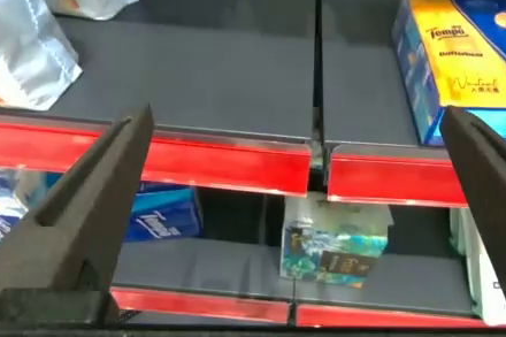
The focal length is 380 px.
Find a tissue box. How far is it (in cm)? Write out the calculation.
Pixel: (335, 232)
Edge pixels: (283, 232), (385, 247)
Size in pixels = √((385 - 283)² + (247 - 232)²) = 103 px
Actual size ≈ 13.1 cm
Depth = focal length · actual size / size in pixels = 380 · 13.1 / 103 = 48.3 cm
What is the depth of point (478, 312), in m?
0.58
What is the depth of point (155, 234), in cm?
64.6
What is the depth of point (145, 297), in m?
0.62
